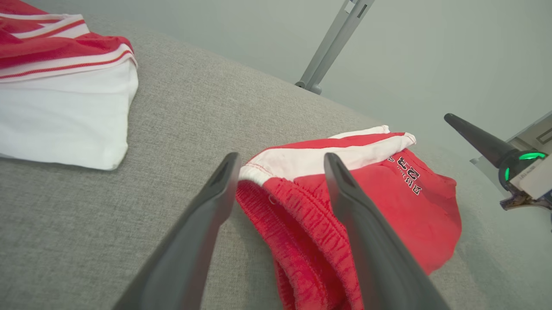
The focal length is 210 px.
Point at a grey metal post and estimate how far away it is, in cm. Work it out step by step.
Position in the image: (349, 16)
Edge pixels: (324, 36), (343, 47)
Size in pixels = sqrt((343 - 324)^2 + (47 - 36)^2) = 22 px
Actual size: about 5.6 cm
Depth = focal length * actual size / size in pixels = 210 * 5.6 / 22 = 53.5 cm
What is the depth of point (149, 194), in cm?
13.5
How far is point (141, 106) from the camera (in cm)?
17.4
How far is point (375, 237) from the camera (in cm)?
6.7
